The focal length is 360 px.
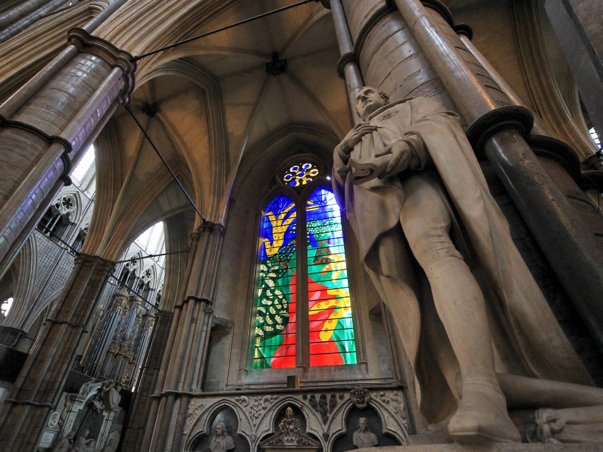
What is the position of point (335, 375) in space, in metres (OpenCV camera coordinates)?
(0.58, 2.57, 6.15)

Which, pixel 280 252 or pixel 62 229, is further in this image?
pixel 62 229

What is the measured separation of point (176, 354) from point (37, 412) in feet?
10.3

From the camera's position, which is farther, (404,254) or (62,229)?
(62,229)

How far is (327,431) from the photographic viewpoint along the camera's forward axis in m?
4.84

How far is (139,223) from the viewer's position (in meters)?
10.5

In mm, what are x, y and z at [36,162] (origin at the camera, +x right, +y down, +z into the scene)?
(-2575, -617, 3479)

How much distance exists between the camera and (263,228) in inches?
355

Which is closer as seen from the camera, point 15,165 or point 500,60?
point 15,165

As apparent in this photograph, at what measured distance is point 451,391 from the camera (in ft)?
3.94

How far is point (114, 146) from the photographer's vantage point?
10.0 metres

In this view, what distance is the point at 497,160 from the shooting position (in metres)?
1.53

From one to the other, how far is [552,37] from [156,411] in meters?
10.5

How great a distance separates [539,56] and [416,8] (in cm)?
646

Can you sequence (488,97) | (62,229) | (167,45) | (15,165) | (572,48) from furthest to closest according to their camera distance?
(62,229) → (167,45) → (15,165) → (488,97) → (572,48)

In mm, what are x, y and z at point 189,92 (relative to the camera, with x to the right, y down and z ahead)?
(-2877, -3442, 9219)

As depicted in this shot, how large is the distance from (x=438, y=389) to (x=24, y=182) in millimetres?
3759

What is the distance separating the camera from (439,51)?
82.2 inches

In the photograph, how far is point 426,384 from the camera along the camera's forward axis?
49.1 inches

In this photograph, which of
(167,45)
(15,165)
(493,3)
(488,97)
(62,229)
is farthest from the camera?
(62,229)

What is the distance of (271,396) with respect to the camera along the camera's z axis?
5.32 meters

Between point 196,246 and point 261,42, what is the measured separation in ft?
16.6

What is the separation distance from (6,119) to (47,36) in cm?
424
